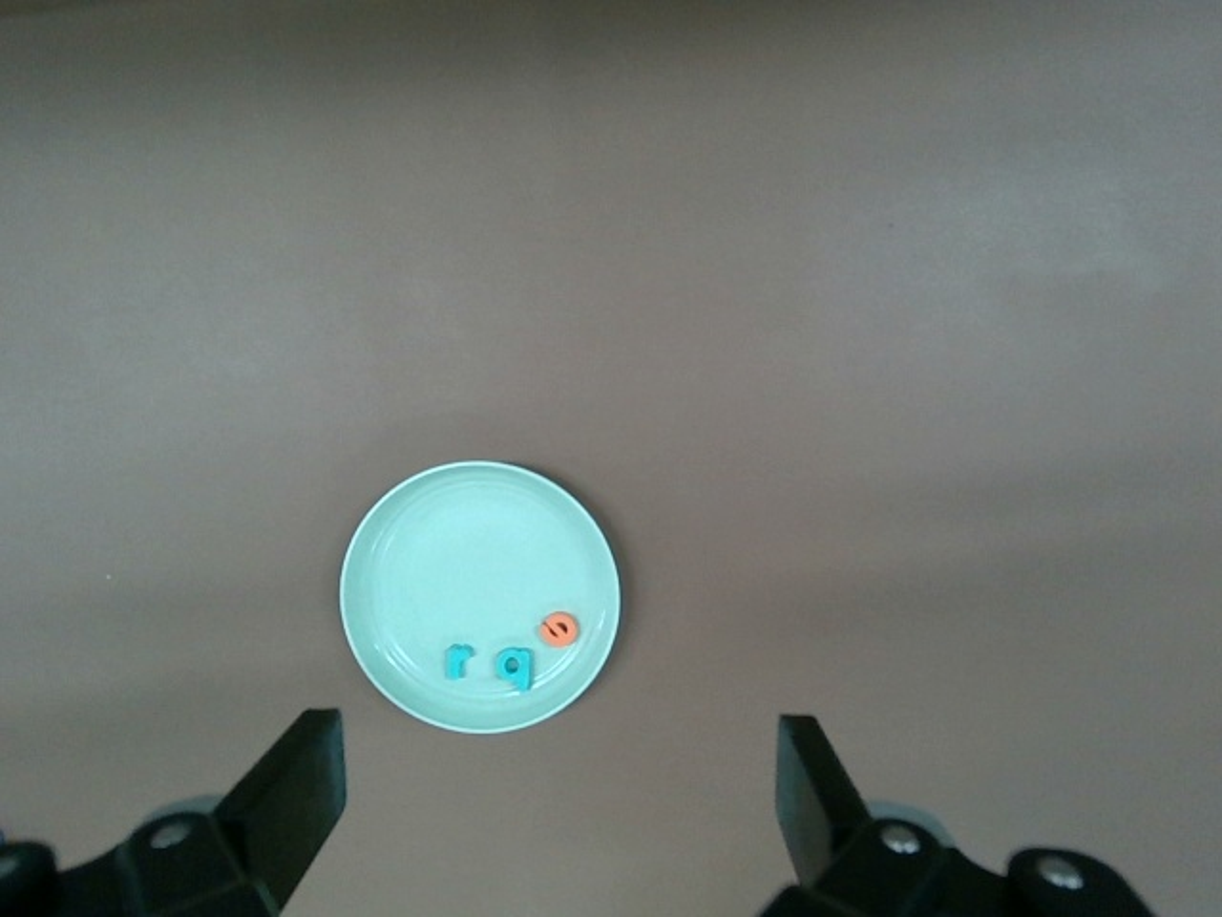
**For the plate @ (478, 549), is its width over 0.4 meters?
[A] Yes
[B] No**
B

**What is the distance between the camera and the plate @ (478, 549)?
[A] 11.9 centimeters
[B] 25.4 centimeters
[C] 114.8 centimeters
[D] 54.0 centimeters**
D

